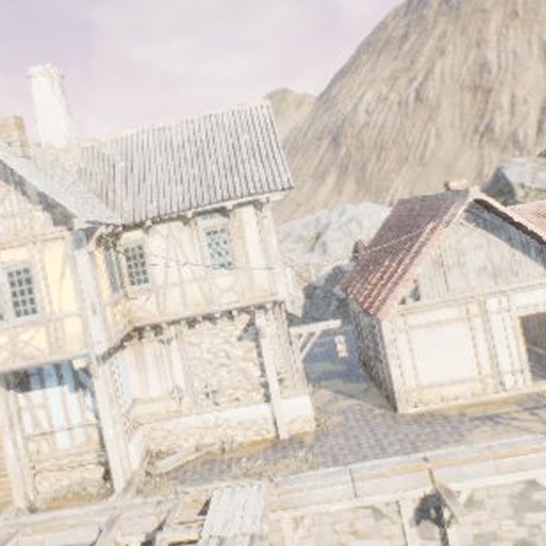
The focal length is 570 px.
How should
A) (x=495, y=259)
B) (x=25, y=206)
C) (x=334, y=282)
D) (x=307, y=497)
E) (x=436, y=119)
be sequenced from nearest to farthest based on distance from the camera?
(x=25, y=206) < (x=307, y=497) < (x=495, y=259) < (x=334, y=282) < (x=436, y=119)

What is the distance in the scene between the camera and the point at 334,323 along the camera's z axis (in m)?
17.2

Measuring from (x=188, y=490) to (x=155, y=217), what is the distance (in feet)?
23.5

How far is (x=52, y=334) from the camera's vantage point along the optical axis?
1320 centimetres

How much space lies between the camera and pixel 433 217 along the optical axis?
58.0 feet

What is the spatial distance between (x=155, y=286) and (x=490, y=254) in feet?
31.5

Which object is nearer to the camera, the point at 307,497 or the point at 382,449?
the point at 307,497

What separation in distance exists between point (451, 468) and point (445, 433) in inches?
75.2

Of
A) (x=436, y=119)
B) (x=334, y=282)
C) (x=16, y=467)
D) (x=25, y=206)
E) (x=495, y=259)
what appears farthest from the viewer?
(x=436, y=119)

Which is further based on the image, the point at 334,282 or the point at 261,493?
the point at 334,282

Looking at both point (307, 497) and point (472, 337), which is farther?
point (472, 337)

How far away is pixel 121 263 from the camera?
53.0ft

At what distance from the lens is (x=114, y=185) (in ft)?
54.4

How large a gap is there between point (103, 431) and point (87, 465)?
5.96ft

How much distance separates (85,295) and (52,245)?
1436 millimetres

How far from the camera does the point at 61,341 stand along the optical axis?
13.2m

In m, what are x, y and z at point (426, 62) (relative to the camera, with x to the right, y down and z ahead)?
(20.49, -28.92, 78.44)

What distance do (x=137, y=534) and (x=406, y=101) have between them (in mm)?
70535

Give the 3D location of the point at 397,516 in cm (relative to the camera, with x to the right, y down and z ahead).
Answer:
(274, 551, 1384)

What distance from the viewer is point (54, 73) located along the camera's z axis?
54.7 ft

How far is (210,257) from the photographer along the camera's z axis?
16.3 meters

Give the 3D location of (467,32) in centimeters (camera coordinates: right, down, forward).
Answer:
(2498, -3171, 7561)

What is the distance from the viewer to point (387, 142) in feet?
238
